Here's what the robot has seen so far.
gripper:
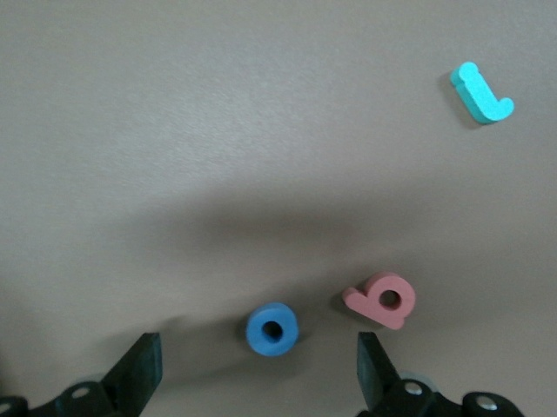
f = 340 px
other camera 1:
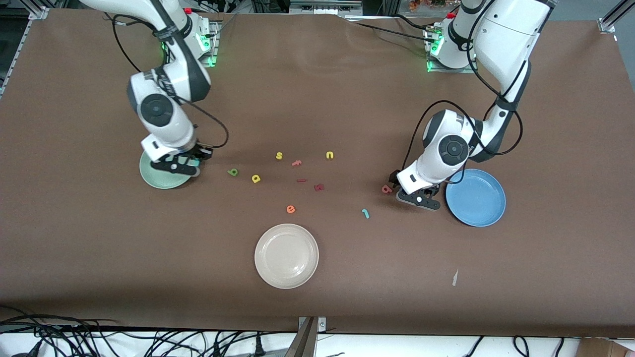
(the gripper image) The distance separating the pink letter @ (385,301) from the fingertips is 7 centimeters.
